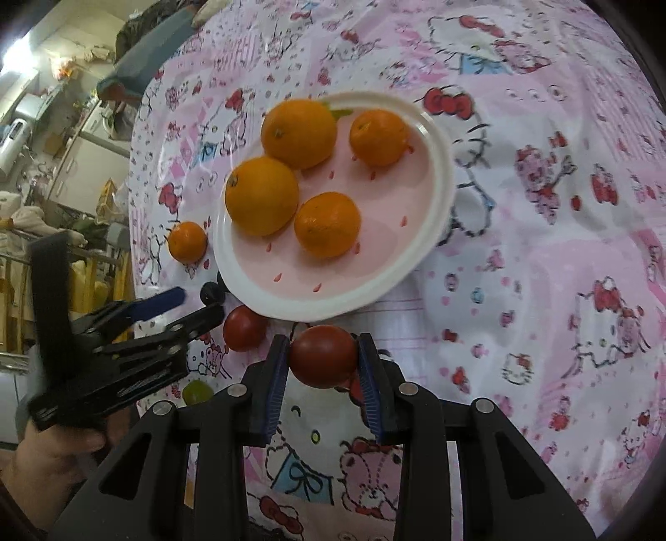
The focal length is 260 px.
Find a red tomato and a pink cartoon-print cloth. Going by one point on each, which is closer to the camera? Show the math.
Red tomato: at (244, 328), depth ~ 18.4 cm
Pink cartoon-print cloth: at (541, 249), depth ~ 11.4 cm
Compare the depths: 11.4 < 18.4
Answer: pink cartoon-print cloth
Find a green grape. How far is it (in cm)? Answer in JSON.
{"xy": [196, 391], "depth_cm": 19.5}
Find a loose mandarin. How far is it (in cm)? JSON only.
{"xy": [188, 241], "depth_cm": 22.8}
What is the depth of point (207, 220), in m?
0.250
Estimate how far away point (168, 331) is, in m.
0.150
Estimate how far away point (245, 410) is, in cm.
7.1
